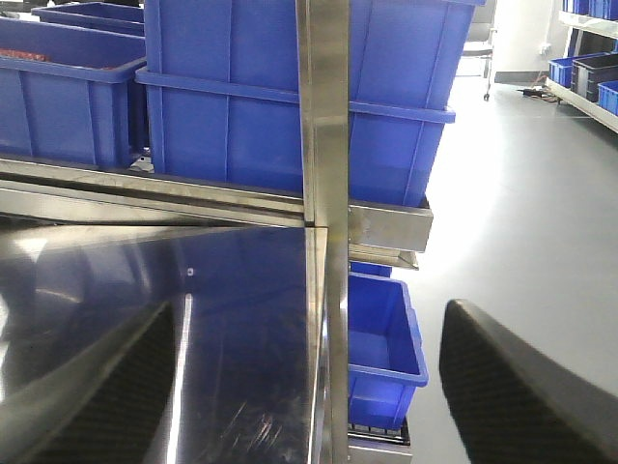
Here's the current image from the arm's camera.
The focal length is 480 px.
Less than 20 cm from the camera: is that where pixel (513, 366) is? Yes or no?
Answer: Yes
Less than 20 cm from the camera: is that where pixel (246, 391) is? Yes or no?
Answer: No
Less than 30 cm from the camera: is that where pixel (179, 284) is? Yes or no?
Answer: No
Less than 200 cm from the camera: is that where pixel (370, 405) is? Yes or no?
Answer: Yes
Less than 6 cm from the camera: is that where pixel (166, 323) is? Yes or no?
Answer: No
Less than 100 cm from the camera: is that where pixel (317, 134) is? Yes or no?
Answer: Yes
